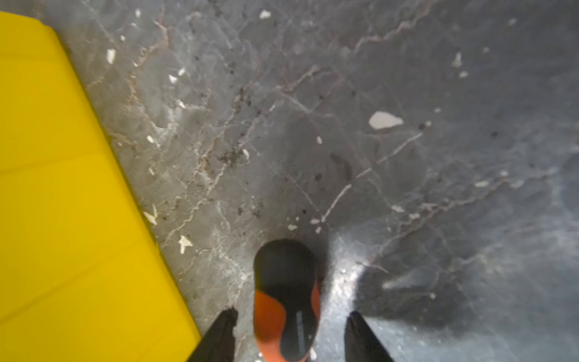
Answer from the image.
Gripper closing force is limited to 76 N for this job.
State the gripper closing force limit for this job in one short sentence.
The gripper closing force limit is 76 N.
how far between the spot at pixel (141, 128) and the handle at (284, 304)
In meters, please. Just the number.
0.100
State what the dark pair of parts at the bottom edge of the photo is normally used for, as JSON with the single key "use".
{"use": "gripping and holding objects"}
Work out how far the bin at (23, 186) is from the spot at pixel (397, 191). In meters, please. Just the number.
0.140
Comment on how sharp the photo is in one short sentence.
The photo is rather soft and blurry, especially towards the right side.
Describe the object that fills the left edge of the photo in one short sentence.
It is a bright yellow object with a smooth surface and a straight slanted edge.
